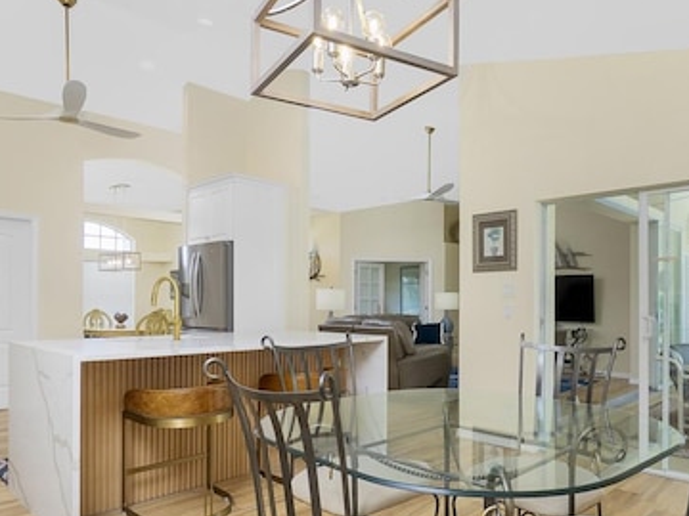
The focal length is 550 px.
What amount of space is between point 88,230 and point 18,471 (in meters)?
7.94

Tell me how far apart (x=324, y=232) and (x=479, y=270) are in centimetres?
646

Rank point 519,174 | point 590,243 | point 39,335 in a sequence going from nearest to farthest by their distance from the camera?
point 519,174 < point 39,335 < point 590,243

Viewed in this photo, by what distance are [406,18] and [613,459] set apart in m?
2.81

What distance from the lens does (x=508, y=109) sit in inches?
172

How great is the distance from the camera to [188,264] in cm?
493

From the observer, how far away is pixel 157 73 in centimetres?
561

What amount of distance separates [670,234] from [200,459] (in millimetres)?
3305

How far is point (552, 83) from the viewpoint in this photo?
410 centimetres

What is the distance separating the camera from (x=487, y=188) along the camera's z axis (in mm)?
4456

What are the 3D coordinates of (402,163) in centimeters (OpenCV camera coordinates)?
(85, -132, 800)

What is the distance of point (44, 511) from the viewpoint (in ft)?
8.75

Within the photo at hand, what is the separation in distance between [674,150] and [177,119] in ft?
17.5

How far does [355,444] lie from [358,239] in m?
8.92

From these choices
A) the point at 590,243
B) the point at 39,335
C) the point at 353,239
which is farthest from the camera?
the point at 353,239

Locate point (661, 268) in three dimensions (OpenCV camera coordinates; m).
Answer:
(2.14, 0.08, 3.60)

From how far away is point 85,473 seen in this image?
110 inches

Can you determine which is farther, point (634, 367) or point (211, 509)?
point (634, 367)

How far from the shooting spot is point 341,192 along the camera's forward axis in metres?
9.30

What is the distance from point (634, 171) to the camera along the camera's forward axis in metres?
3.60

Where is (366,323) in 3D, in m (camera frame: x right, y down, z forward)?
(0.29, 0.85, 6.93)

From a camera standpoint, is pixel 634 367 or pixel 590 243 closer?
pixel 634 367

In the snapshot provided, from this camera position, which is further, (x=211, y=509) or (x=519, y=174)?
(x=519, y=174)
